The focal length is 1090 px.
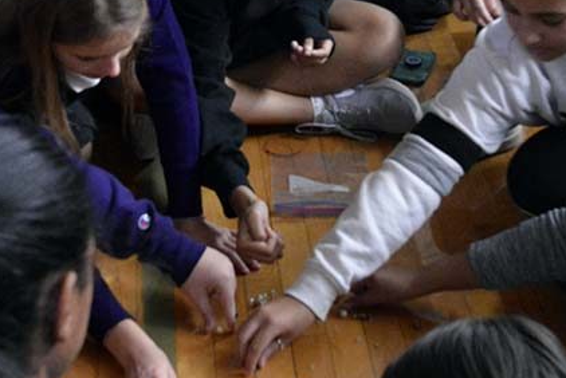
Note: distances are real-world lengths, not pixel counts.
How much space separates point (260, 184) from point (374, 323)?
1.29 feet

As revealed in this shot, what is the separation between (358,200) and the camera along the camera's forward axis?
162 centimetres

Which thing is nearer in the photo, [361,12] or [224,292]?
[224,292]

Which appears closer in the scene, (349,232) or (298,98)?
(349,232)

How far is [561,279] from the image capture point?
160 cm

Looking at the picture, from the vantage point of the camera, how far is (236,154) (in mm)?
1846

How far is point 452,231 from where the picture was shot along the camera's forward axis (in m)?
1.89

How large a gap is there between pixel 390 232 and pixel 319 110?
53cm

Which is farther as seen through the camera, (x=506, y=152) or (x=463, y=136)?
(x=506, y=152)

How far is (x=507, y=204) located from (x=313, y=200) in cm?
35

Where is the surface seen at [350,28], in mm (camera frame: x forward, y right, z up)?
(2175, 135, 319)

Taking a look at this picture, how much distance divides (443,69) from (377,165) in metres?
0.38

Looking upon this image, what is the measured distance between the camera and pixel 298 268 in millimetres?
1787

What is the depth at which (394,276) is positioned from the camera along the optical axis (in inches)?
66.1

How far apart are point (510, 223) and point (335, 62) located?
0.47 meters

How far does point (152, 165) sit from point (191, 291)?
1.38ft

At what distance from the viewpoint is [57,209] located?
2.64ft

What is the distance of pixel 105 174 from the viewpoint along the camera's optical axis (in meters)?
1.59

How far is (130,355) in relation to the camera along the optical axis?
1.54 m

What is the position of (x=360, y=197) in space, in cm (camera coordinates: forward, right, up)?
(162, 11, -1)

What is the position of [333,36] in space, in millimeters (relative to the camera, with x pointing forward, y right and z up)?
(2144, 98, 298)
